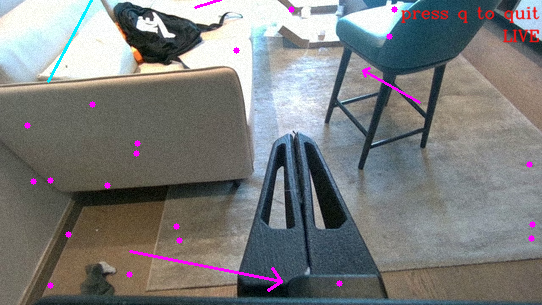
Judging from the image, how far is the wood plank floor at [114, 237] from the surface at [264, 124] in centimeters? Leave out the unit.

93.4

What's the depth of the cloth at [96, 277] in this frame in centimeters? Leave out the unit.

101.7

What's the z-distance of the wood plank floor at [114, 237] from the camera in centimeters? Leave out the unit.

118.4

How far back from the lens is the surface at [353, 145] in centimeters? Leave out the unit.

145.3

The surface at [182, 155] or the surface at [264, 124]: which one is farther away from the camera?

surface at [264, 124]

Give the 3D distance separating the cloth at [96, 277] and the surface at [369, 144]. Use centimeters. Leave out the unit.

124.0

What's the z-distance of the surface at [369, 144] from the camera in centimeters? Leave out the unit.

125.2

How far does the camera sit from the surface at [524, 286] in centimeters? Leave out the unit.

100.0

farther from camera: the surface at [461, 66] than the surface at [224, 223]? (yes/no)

yes

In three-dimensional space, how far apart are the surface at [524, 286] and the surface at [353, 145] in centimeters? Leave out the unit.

85.6

